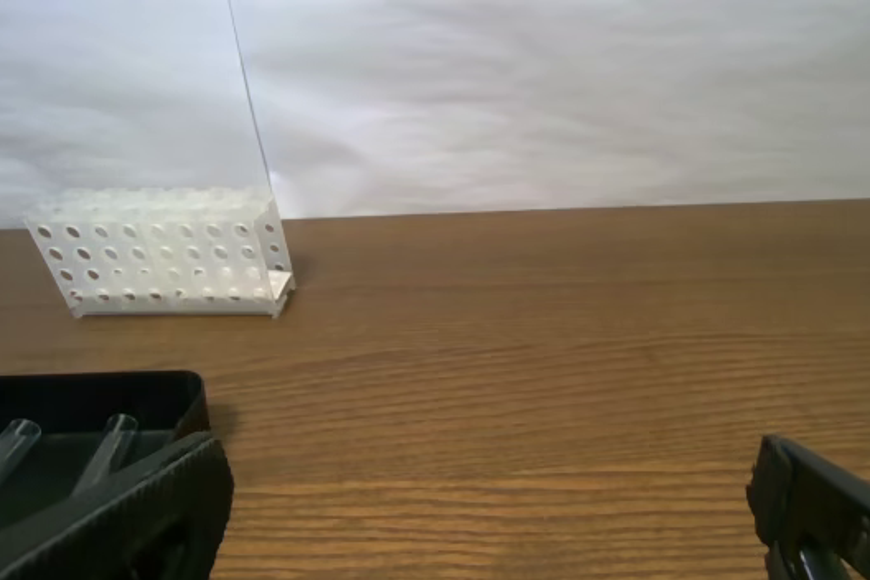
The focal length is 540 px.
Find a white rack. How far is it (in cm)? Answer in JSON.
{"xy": [155, 252], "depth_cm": 42.6}
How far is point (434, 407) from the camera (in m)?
0.356
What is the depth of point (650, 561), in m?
0.263
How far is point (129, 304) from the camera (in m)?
0.449
